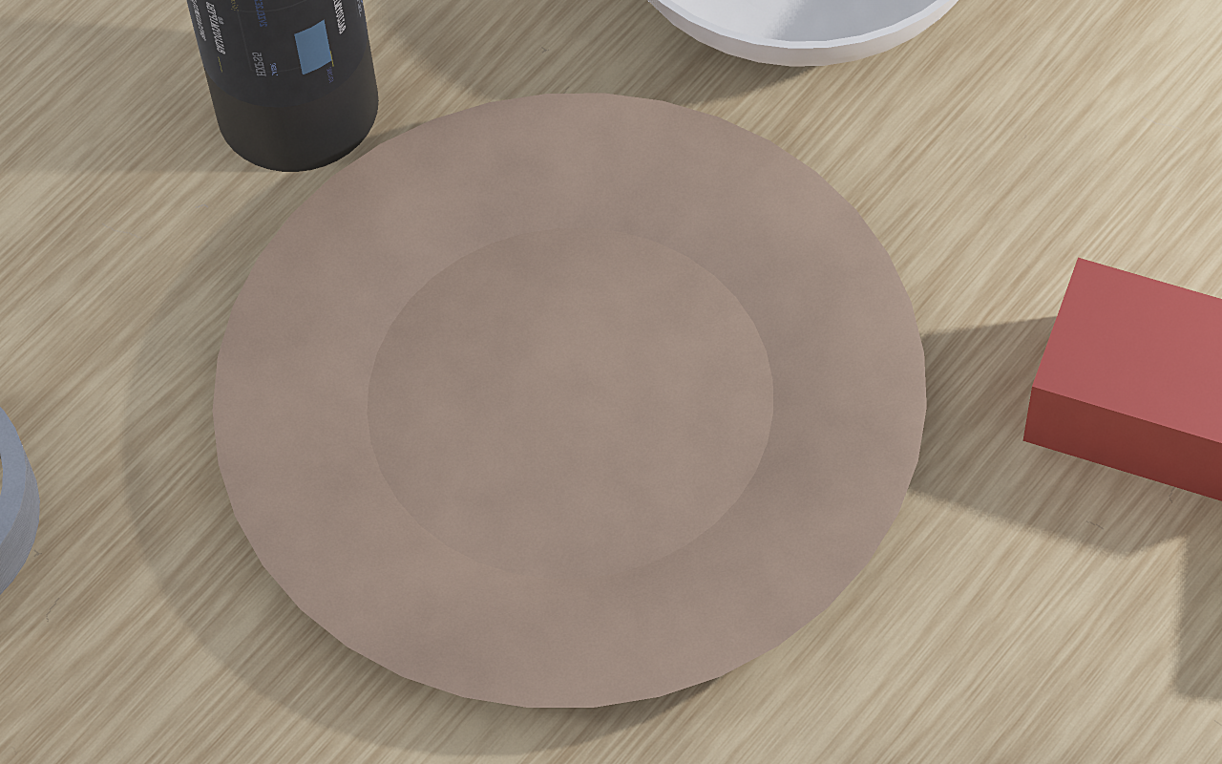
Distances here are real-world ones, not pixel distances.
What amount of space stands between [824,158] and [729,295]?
70mm

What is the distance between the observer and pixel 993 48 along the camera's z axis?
1.107 meters

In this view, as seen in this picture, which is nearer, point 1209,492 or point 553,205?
point 1209,492

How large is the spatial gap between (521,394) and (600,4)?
17.4 centimetres

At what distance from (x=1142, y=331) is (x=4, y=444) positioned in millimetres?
383

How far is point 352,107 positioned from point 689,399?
0.165 meters

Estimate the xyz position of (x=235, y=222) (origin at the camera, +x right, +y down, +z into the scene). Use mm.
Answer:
(-135, -58, 1079)

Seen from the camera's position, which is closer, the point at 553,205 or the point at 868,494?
the point at 868,494

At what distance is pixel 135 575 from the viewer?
1007mm

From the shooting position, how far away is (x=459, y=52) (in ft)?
3.656

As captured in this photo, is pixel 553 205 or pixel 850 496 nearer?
pixel 850 496

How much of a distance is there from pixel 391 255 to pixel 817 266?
15.0 cm

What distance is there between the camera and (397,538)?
3.291 ft

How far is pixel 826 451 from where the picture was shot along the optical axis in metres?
1.010

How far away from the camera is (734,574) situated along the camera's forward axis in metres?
0.988

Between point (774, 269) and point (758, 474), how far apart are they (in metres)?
0.079

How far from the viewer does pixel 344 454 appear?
3.346 ft

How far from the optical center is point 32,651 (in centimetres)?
99.4

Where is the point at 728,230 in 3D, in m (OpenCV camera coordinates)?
(0.042, -0.053, 1.059)

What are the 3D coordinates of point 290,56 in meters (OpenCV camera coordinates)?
(-0.110, -0.112, 1.031)

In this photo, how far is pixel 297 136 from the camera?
1.071 m
